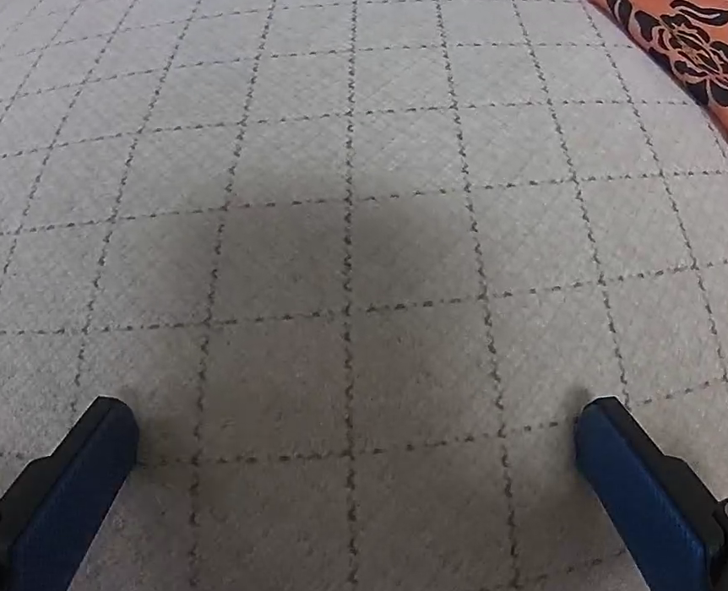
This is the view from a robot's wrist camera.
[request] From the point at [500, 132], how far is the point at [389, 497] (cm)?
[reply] approx. 12.5 cm
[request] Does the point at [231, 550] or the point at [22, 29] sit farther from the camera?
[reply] the point at [22, 29]
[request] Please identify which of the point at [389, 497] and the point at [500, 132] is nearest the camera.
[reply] the point at [389, 497]
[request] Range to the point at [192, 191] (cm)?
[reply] approx. 16.3 cm
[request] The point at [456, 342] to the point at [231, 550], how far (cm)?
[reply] approx. 7.9 cm
